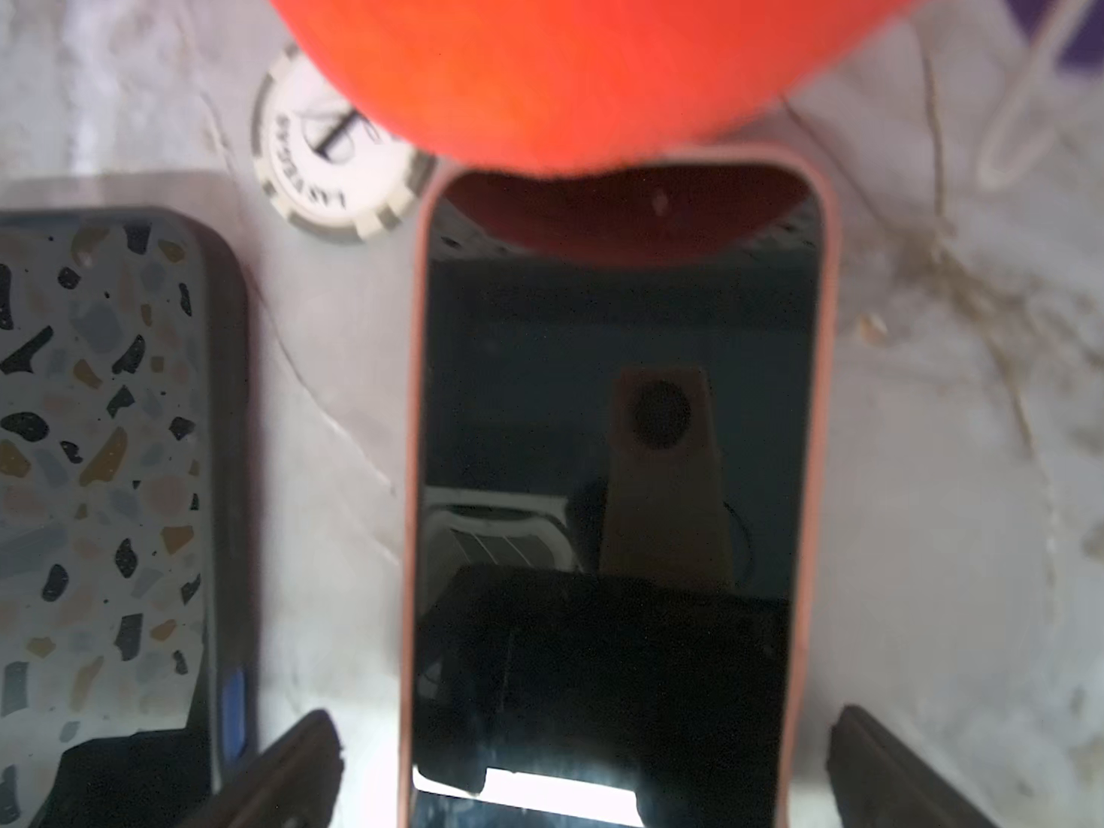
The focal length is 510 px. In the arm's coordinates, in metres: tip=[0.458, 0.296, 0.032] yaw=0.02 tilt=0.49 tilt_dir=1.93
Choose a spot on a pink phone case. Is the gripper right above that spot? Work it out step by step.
Pink phone case: at (413, 468)
Where the gripper would land: (585, 725)
Gap right in the picture ≈ -0.034 m
Gap up in the picture ≈ 0.046 m
Picture right, in the arm's axes = (cos(yaw), sin(yaw)) = (cos(0.02), sin(0.02)) = (1.000, 0.020)
Picture up, in the arm's axes = (-sin(yaw), cos(yaw)) = (-0.020, 1.000)
Move = gap right × picture right + gap up × picture up = -0.034 × (1.000, 0.020) + 0.046 × (-0.020, 1.000) = (-0.035, 0.045) m
Goal = tip + move = (0.458, 0.296) + (-0.035, 0.045) = (0.423, 0.341) m
Length of the move = √((-0.035)² + 0.045²) = 0.057 m
Lined up (within 0.02 m)? 0.057 ≥ 0.02, so no
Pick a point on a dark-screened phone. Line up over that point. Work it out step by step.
Dark-screened phone: at (618, 468)
Where the gripper would land: (585, 725)
Gap right in the picture ≈ 0.007 m
Gap up in the picture ≈ 0.046 m
Picture right, in the arm's axes = (cos(yaw), sin(yaw)) = (cos(0.02), sin(0.02)) = (1.000, 0.020)
Picture up, in the arm's axes = (-sin(yaw), cos(yaw)) = (-0.020, 1.000)
Move = gap right × picture right + gap up × picture up = 0.007 × (1.000, 0.020) + 0.046 × (-0.020, 1.000) = (0.006, 0.046) m
Goal = tip + move = (0.458, 0.296) + (0.006, 0.046) = (0.464, 0.342) m
Length of the move = √(0.006² + 0.046²) = 0.046 m
Already lined up (within 0.02 m)? 0.046 ≥ 0.02, so no
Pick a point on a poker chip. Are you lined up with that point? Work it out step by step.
Poker chip: at (321, 171)
Where the gripper would land: (585, 725)
Gap right in the picture ≈ -0.054 m
Gap up in the picture ≈ 0.103 m
Picture right, in the arm's axes = (cos(yaw), sin(yaw)) = (cos(0.02), sin(0.02)) = (1.000, 0.020)
Picture up, in the arm's axes = (-sin(yaw), cos(yaw)) = (-0.020, 1.000)
Move = gap right × picture right + gap up × picture up = -0.054 × (1.000, 0.020) + 0.103 × (-0.020, 1.000) = (-0.056, 0.102) m
Goal = tip + move = (0.458, 0.296) + (-0.056, 0.102) = (0.402, 0.398) m
Length of the move = √((-0.056)² + 0.102²) = 0.116 m
Lined up (within 0.02 m)? 0.116 ≥ 0.02, so no
